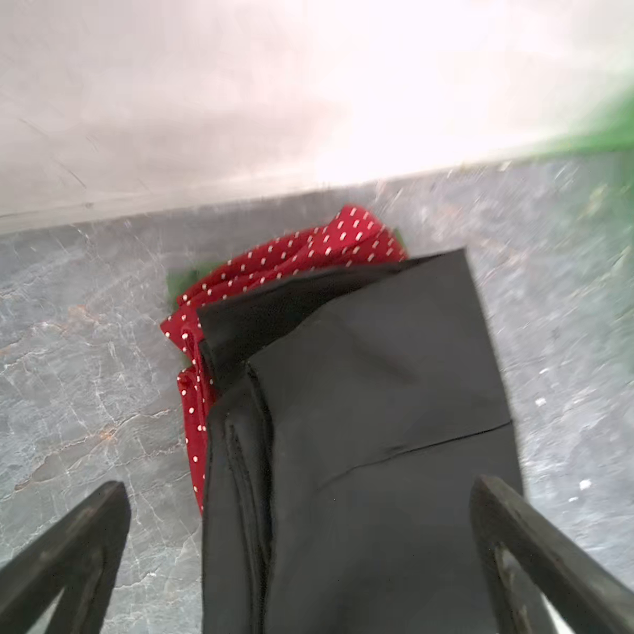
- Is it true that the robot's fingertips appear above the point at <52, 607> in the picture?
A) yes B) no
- A)
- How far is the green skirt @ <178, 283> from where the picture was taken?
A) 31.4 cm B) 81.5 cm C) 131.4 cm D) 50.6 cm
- A)
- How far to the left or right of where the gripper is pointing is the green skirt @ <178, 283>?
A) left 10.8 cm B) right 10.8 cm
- A)
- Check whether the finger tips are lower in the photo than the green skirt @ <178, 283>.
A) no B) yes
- B)
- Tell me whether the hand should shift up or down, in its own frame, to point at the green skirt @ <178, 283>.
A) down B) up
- A)
